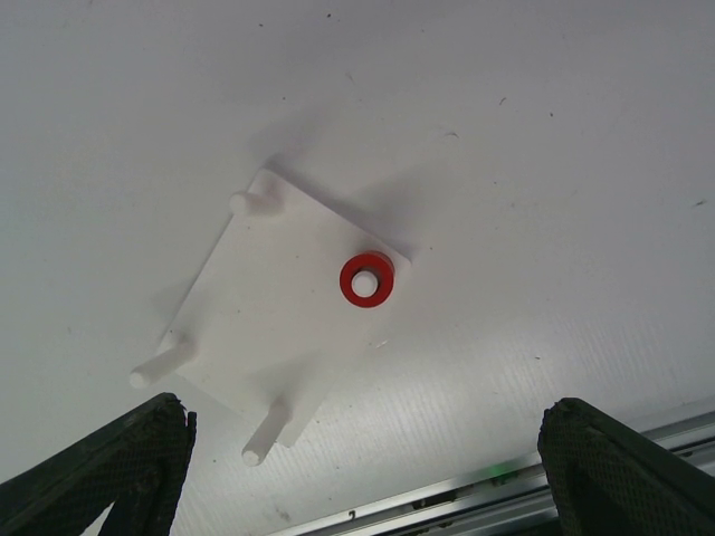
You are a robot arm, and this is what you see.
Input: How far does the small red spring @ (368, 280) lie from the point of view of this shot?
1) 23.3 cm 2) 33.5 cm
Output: 1)
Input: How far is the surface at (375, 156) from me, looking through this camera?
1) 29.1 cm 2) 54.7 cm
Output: 1)
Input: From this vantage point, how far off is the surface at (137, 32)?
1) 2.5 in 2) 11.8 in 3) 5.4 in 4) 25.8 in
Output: 2)
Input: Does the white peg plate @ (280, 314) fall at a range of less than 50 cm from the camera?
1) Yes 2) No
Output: 1)
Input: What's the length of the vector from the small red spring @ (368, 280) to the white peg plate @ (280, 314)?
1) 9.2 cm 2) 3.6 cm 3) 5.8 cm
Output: 1)
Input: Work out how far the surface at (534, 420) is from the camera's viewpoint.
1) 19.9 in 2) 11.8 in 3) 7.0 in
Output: 2)
